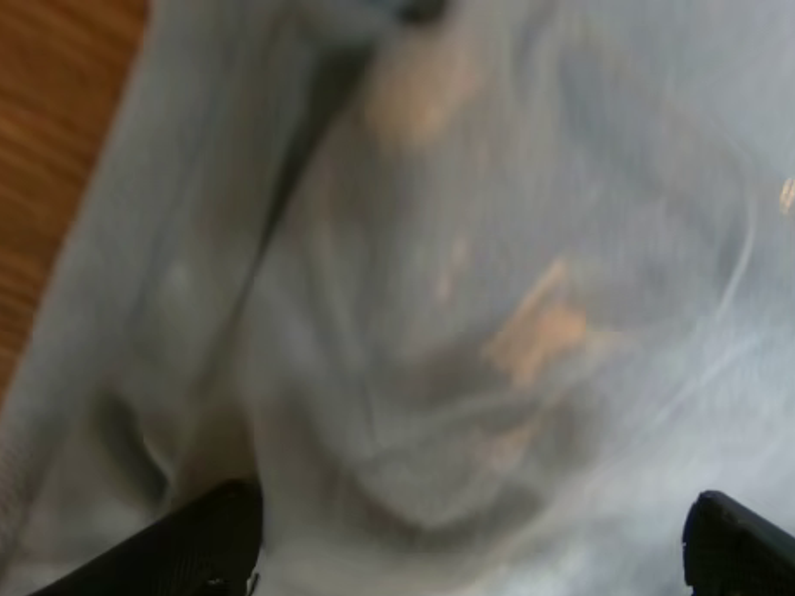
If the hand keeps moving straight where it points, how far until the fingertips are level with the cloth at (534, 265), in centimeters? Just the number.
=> 4.3
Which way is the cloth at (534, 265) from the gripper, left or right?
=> right
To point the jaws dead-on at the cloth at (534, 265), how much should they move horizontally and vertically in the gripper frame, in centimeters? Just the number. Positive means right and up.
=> 1.3, 2.8
